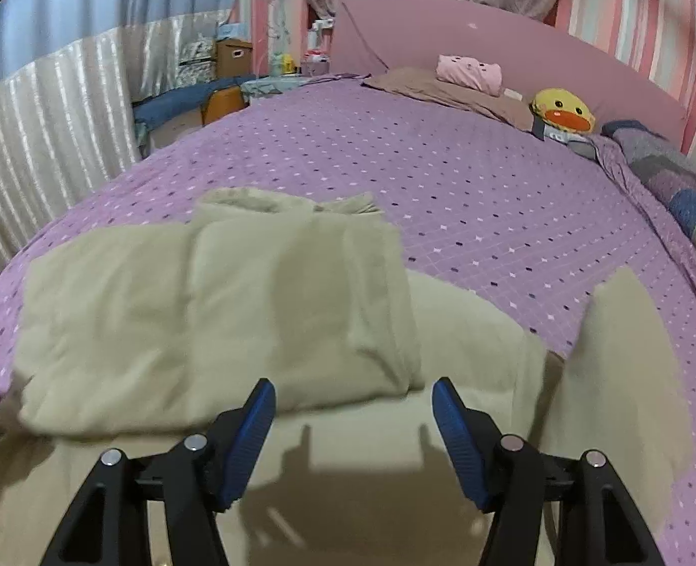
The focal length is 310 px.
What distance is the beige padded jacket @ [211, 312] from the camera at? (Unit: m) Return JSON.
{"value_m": 0.207}
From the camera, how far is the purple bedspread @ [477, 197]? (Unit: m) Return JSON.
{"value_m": 0.493}
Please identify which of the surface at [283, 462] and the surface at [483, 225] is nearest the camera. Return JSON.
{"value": "surface at [283, 462]"}
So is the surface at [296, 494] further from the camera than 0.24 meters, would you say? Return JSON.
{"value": false}
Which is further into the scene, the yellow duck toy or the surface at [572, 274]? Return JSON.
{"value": "yellow duck toy"}
